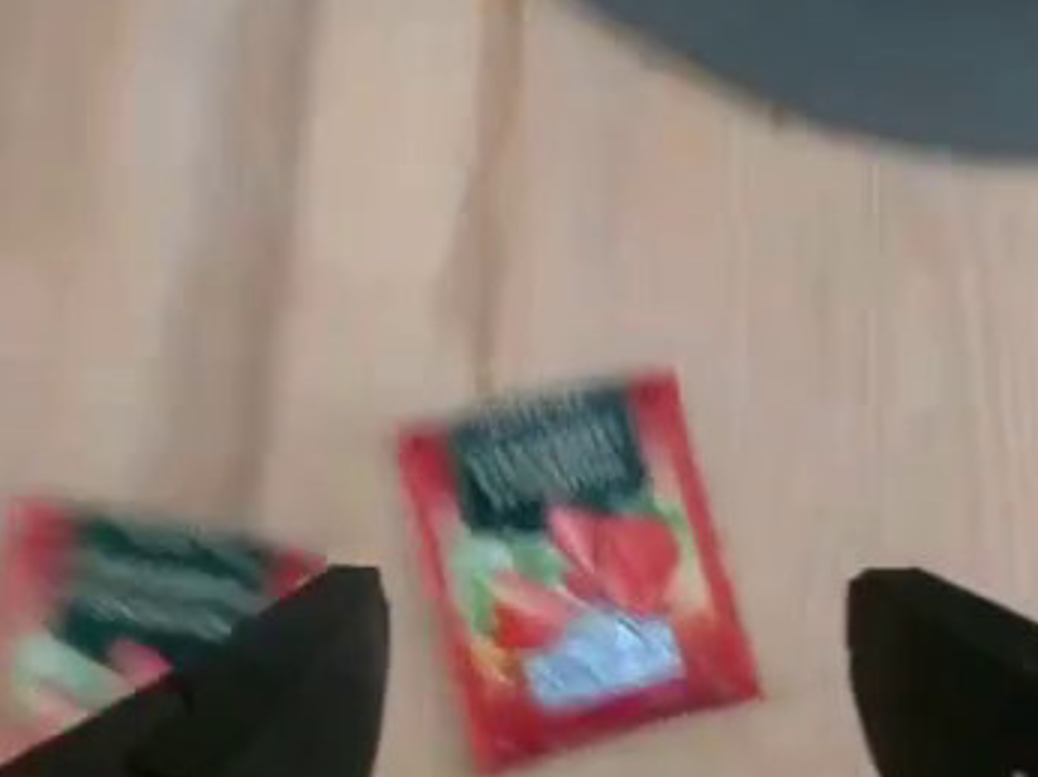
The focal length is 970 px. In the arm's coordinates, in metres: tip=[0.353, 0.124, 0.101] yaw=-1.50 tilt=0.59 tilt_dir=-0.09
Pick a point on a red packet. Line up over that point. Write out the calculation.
Red packet: at (574, 571)
Spot straight below the gripper: (522, 603)
Offset right in the image ≈ 0.011 m
Offset up in the image ≈ 0.006 m
Image right, in the arm's axes = (cos(yaw), sin(yaw)) = (cos(-1.50), sin(-1.50)) = (0.071, -0.997)
Image up, in the arm's axes = (-sin(yaw), cos(yaw)) = (0.997, 0.071)
Move = offset right × image right + offset up × image up = 0.011 × (0.071, -0.997) + 0.006 × (0.997, 0.071) = (0.007, -0.011) m
New position = tip + move = (0.353, 0.124) + (0.007, -0.011) = (0.360, 0.113) m
Length of the move = √(0.007² + (-0.011)²) = 0.013 m
Lined up to begin with (within 0.02 m)? 0.013 < 0.02, so yes
